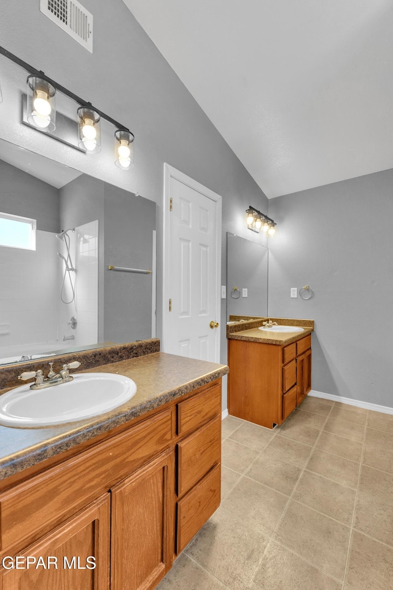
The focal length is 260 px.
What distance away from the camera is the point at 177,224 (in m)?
1.95

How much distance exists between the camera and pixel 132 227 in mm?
1596

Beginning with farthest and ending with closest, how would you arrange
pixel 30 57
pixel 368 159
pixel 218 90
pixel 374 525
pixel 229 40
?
pixel 368 159 → pixel 218 90 → pixel 229 40 → pixel 374 525 → pixel 30 57

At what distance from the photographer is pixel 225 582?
1099 mm

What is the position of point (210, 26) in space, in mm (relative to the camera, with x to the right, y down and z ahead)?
(88, -1641, 1599)

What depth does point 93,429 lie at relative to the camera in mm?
728

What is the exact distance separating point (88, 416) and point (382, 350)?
9.71 ft

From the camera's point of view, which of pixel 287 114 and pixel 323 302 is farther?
pixel 323 302

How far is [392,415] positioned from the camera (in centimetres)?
262

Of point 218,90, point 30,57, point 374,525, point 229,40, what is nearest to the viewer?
point 30,57

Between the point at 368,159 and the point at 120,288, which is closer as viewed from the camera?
the point at 120,288

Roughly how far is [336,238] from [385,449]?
206cm

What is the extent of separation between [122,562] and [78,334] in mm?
880

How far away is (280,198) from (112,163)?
249 cm

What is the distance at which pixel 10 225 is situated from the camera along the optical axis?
1068 mm

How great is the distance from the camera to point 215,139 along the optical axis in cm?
238

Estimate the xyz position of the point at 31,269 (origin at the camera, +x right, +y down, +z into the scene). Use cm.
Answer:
(-72, -11, 114)

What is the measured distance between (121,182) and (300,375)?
96.6 inches

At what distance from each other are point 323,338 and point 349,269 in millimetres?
821

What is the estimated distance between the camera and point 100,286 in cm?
141

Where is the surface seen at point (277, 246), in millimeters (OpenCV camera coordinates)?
(1045, -632, 3379)

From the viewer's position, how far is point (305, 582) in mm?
1106
